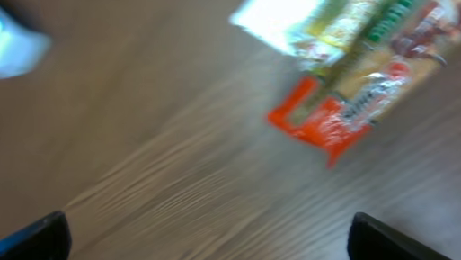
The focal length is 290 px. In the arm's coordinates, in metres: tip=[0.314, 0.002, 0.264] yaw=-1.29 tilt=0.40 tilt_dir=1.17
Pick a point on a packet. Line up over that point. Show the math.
Packet: pixel (393, 68)
Going straight down, the gripper lands at: (278, 114)
Offset right in the picture ~ 0.102 m
Offset up in the picture ~ 0.052 m
Picture right, in the arm's axes = (cos(yaw), sin(yaw)) = (cos(-1.29), sin(-1.29)) = (0.277, -0.961)
Picture up, in the arm's axes = (-sin(yaw), cos(yaw)) = (0.961, 0.277)
Move = offset right * picture right + offset up * picture up = 0.102 * (0.277, -0.961) + 0.052 * (0.961, 0.277) = (0.078, -0.084) m
Target = tip + move = (0.314, 0.002) + (0.078, -0.084) = (0.392, -0.082) m
Length of the move = sqrt(0.078**2 + (-0.084)**2) = 0.115 m
Lined up before moving (within 0.02 m)? 0.115 >= 0.02, so no
